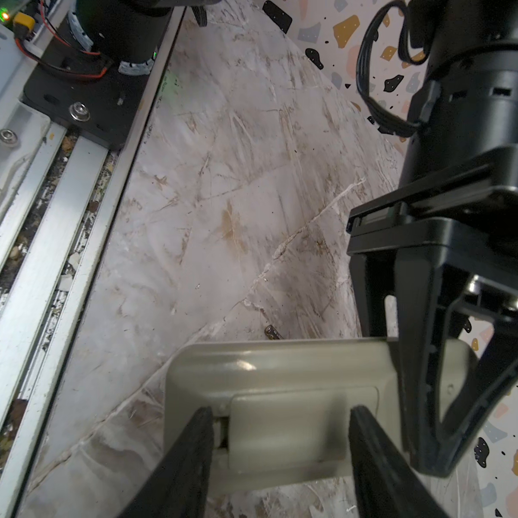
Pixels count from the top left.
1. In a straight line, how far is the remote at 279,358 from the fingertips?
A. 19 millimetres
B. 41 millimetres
A.
